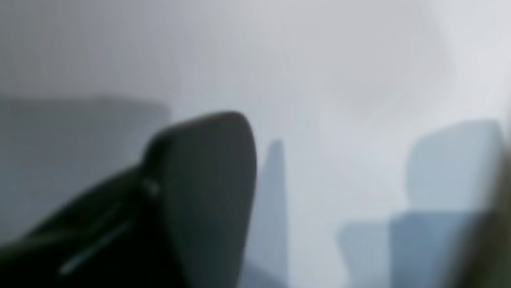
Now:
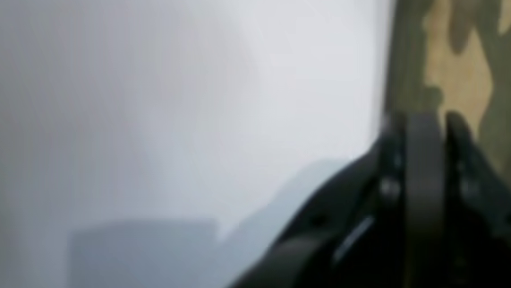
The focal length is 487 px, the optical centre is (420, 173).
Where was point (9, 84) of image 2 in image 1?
out of view
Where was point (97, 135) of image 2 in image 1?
[150, 64]
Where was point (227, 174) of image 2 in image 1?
[309, 135]
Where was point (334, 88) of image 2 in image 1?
[450, 50]
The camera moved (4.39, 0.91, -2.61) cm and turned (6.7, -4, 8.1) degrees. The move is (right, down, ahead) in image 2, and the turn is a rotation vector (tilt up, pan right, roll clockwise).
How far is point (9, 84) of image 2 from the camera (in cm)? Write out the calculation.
In image 1: out of view, so can't triangulate
Estimated depth ≈ 16.6 cm
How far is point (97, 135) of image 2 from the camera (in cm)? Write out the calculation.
In image 1: (150, 64)
Lens distortion: small
Without the rotation = (150, 64) rotated by (-6.7, 4, -8.1) degrees = (188, 160)
Shift in x = 188 − 97 = 91 px
Pixels from centre = 188 − 420 = -232 px
Depth = (focal length × move right − pixels from centre × move ahead) ÷ shift = (487 × 4.39 − (-232) × (-2.61)) ÷ 91 = (2137.93 − 605.52) ÷ 91 = 1532.41 ÷ 91 = 16.8 cm
